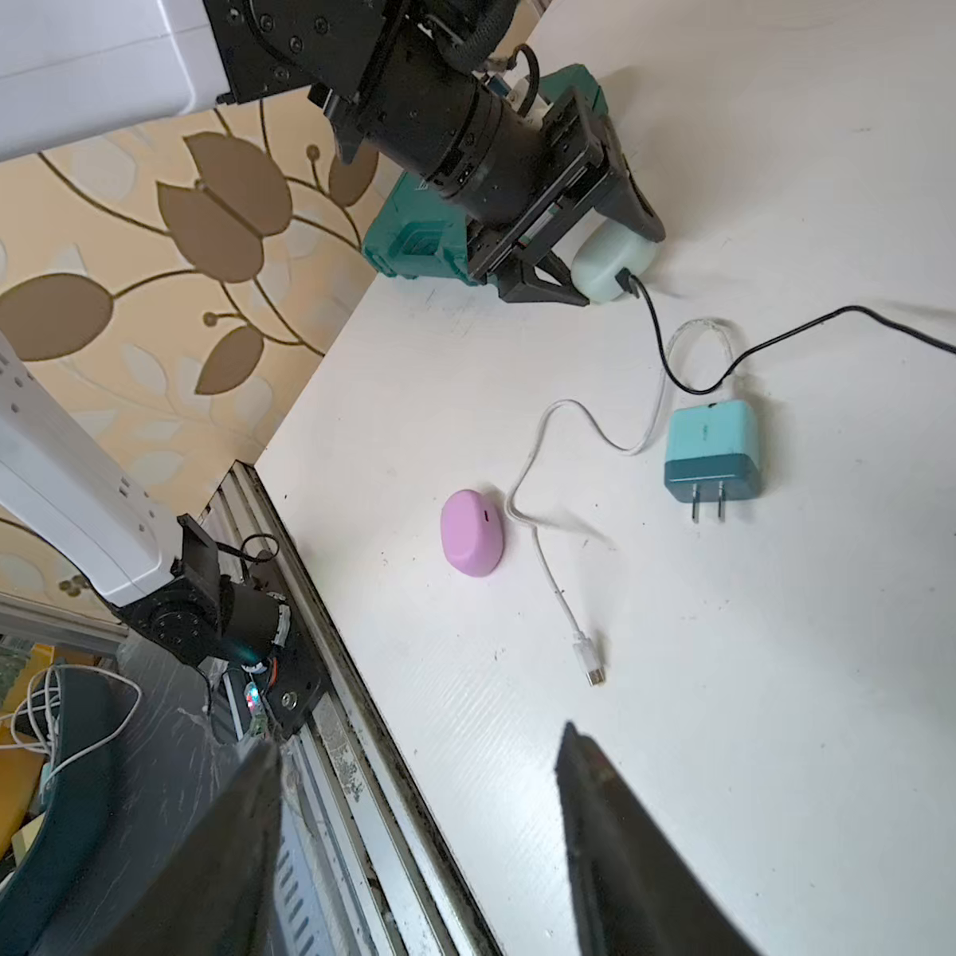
fingertip-to-teal charger lateral offset: 6.1 inches to the right
Euclidean distance to the smooth pink oval earbud case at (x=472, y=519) from fingertips: 11.1 inches
